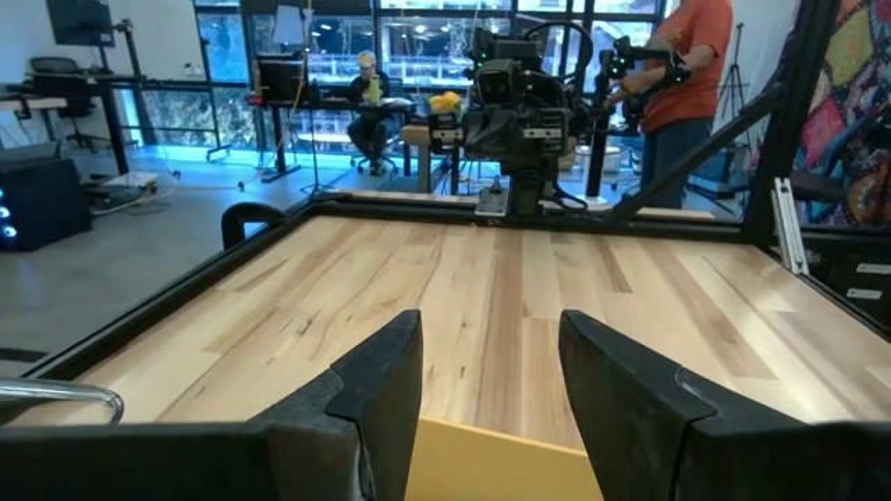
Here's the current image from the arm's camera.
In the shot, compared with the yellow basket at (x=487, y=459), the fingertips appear higher.
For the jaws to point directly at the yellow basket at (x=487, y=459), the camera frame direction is down.
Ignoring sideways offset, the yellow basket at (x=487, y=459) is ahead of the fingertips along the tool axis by 7.1cm.
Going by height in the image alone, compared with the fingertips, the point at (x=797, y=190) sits higher.
